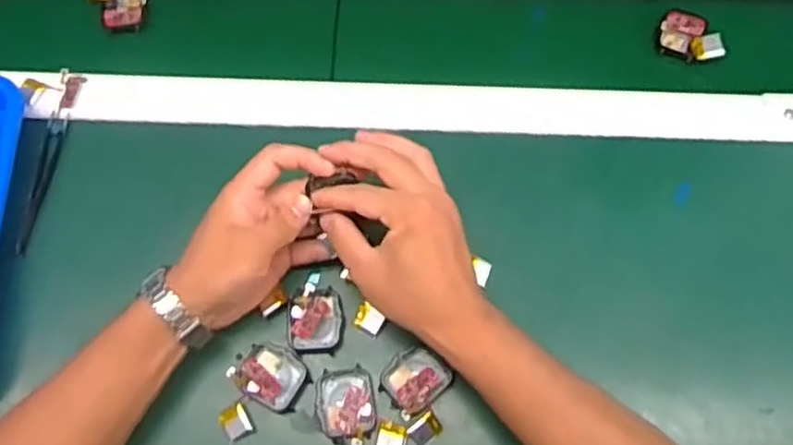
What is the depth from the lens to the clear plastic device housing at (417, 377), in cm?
48.6
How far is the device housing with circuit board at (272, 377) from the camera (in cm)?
49.1
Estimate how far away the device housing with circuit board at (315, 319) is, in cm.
50.2
